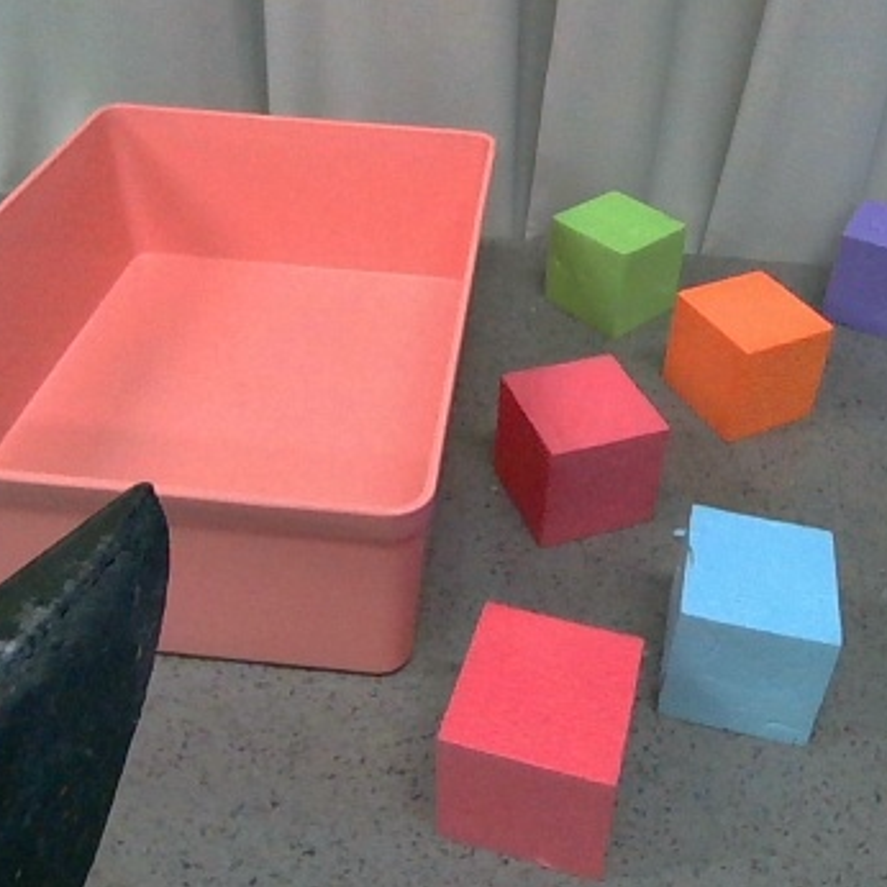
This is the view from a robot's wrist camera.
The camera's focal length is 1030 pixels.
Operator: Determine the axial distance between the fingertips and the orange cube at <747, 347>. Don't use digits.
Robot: thirty-eight centimetres
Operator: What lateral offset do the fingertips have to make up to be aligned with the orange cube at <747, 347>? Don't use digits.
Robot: twelve centimetres right
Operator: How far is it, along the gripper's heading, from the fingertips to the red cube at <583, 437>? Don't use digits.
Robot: thirty centimetres
